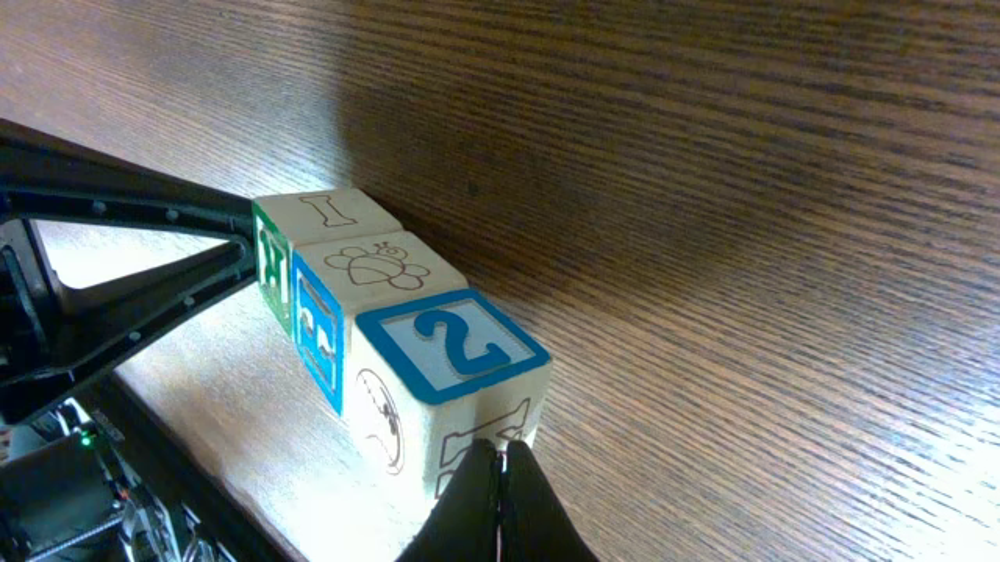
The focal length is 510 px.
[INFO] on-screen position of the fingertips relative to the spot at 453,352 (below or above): Below
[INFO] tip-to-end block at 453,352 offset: Left 0.8cm, up 1.8cm, forward 1.0cm
